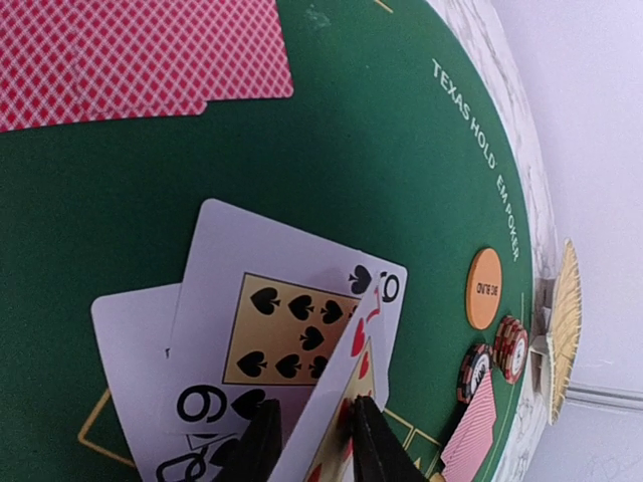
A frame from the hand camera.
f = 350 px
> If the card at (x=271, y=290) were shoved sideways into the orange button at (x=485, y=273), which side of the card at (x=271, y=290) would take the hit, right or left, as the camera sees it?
right
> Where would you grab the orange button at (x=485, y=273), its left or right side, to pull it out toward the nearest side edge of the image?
right
